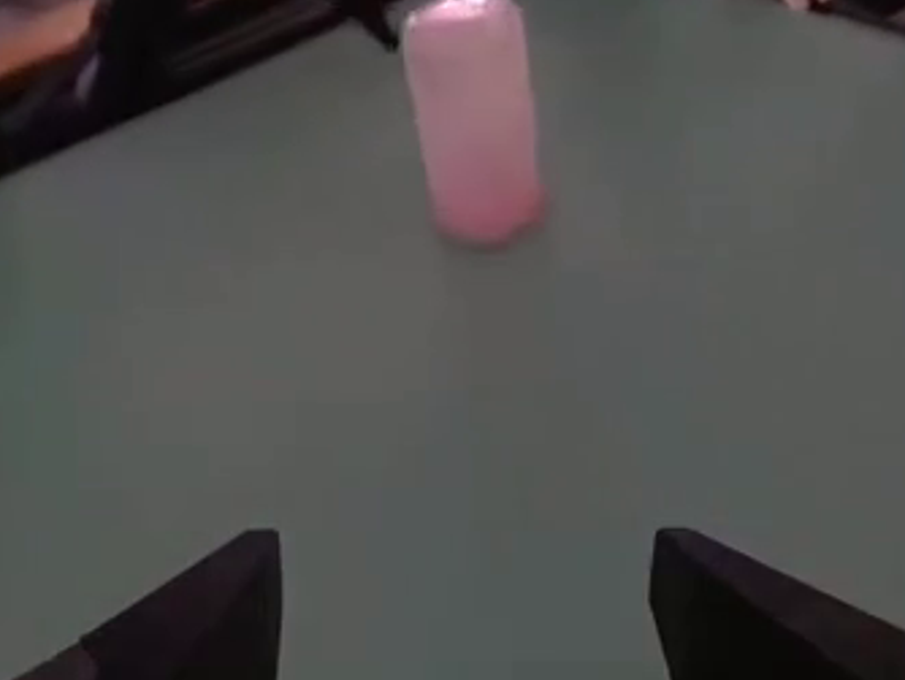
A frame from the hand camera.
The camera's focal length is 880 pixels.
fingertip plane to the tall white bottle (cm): 17
